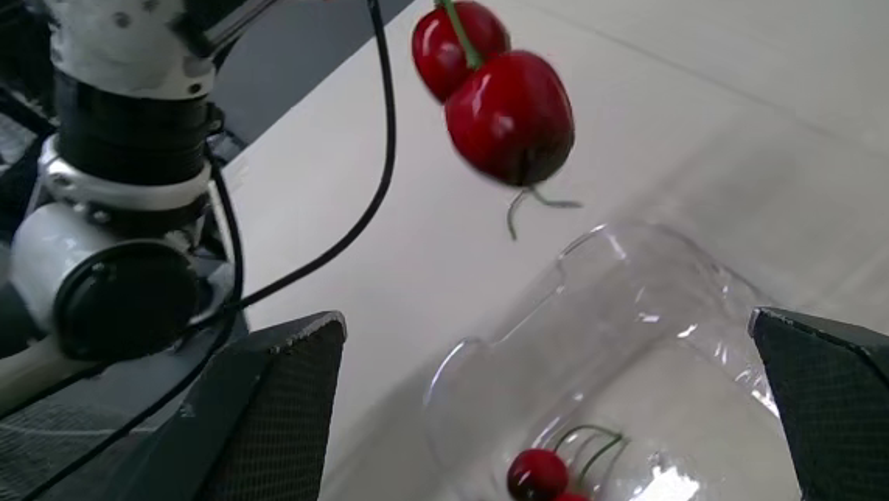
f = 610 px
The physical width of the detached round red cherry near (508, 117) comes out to 1 in.
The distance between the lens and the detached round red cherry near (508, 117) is 5 in.
